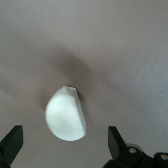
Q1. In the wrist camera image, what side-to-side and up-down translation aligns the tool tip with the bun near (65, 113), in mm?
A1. right: 1 mm and up: 23 mm

